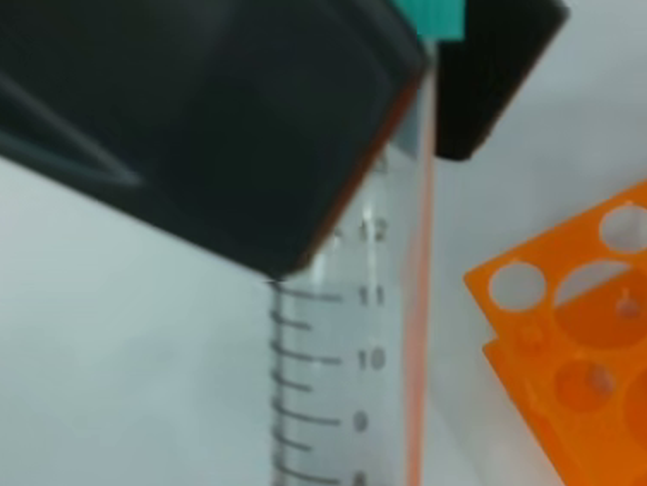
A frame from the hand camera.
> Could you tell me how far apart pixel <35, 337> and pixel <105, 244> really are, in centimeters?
My estimate is 4.5 cm.
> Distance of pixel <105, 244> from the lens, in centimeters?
41.5 cm or so.
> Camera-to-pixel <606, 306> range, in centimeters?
It's roughly 33.1 cm from the lens.
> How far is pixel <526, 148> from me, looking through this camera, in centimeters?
The camera is 38.4 cm from pixel <526, 148>.
